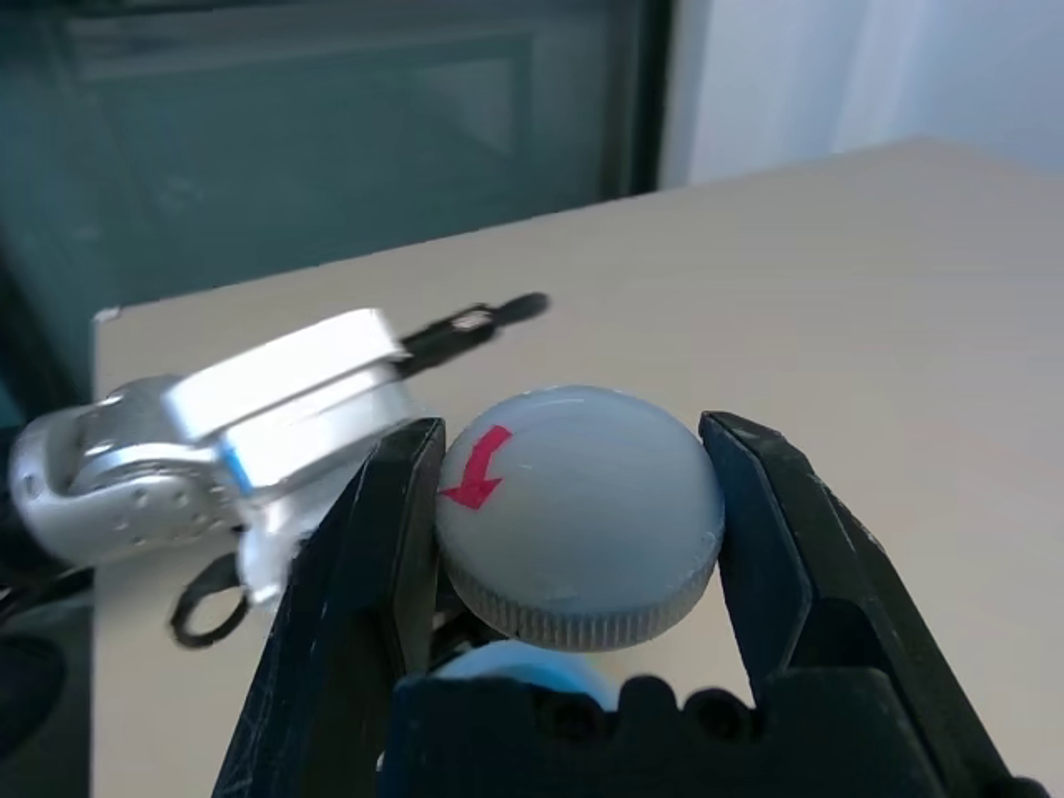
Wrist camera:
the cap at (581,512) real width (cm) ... 5.0
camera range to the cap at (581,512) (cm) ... 11.2
